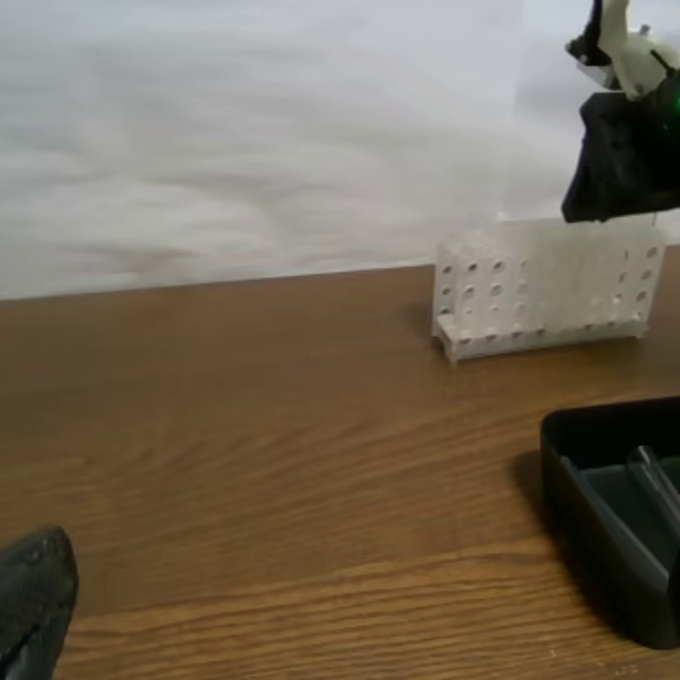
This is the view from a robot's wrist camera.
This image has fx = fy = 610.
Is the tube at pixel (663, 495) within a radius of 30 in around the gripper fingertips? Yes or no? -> Yes.
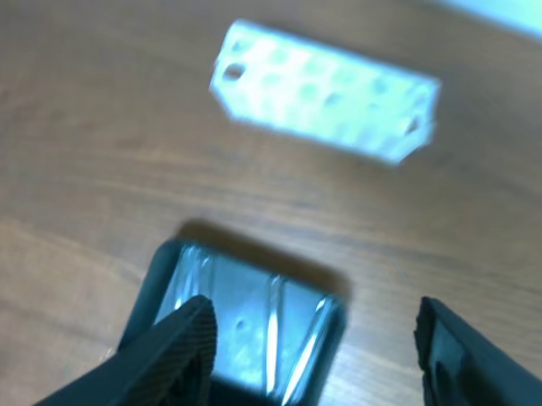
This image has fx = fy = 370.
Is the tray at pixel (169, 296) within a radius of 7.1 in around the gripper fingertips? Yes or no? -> No.
